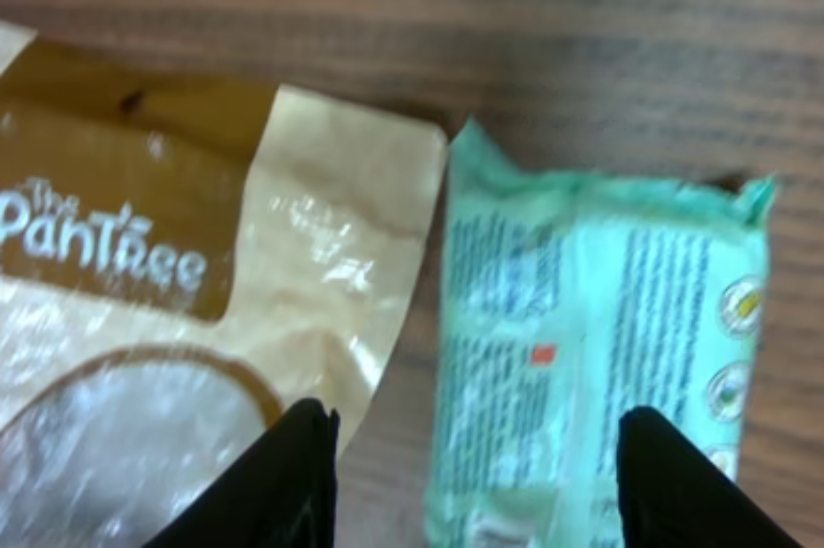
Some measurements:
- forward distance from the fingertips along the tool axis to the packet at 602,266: 61mm
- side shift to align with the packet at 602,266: Right 24mm
